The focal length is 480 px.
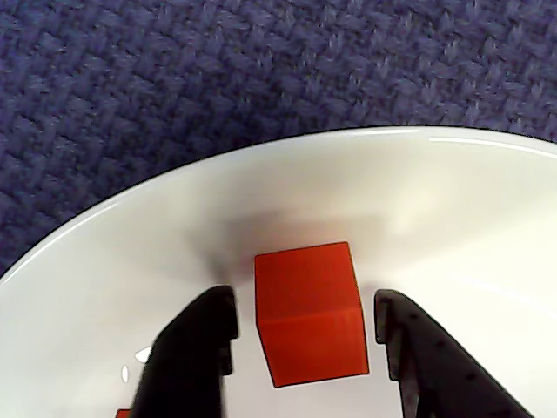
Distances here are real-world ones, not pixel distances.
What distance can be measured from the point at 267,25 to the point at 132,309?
7.6 cm

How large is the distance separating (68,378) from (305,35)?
0.363 feet

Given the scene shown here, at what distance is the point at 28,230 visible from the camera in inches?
4.56

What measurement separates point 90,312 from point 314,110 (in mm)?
75

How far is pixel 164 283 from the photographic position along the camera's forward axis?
110 mm

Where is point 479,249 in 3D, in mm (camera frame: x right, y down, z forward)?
(42, 11, 113)

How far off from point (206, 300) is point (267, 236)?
0.021 meters

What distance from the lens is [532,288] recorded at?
0.390 feet

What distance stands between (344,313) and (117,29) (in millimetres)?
83

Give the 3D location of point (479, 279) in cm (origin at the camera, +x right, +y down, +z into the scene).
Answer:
(4.3, 1.9, 11.7)

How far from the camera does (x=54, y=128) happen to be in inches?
4.10

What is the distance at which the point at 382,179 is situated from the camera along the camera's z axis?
0.328 ft

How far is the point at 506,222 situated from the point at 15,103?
0.130 meters

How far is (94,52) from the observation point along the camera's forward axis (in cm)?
9.8

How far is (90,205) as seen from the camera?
0.114 metres

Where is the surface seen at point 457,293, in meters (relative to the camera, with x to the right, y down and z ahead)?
(0.038, 0.023, 0.119)

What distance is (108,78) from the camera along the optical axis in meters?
0.100

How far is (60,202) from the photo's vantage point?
0.370 feet
